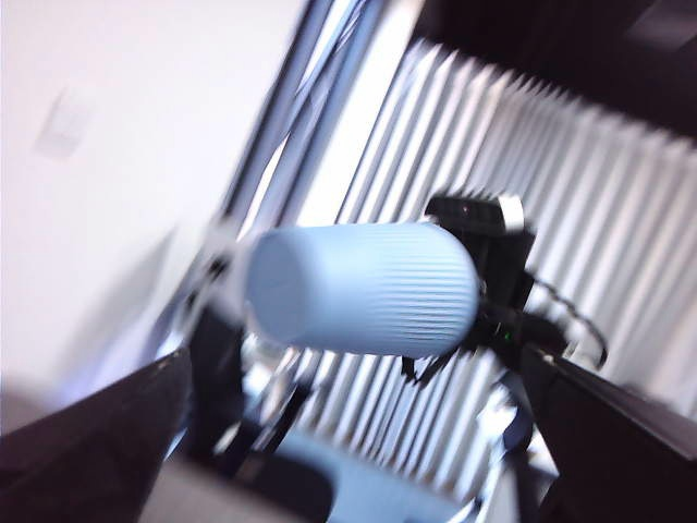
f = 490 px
Give me the depth of point (17, 458).
1) 3.8 centimetres
2) 1.9 centimetres
3) 7.8 centimetres
3) 7.8 centimetres
What's the range from the camera to point (119, 469)?
1) 59.9 centimetres
2) 18.0 centimetres
3) 32.8 centimetres
4) 9.8 centimetres
4) 9.8 centimetres
In this picture, how far from the camera is point (309, 466)?
1) 208.0 centimetres
2) 438.7 centimetres
1) 208.0 centimetres
how far between point (17, 458) and point (1, 384)
1) 119.4 centimetres
2) 62.6 centimetres
1) 119.4 centimetres
Tell me the distance between point (294, 270) and point (119, 469).
1) 18.5 centimetres
2) 8.4 centimetres
1) 18.5 centimetres
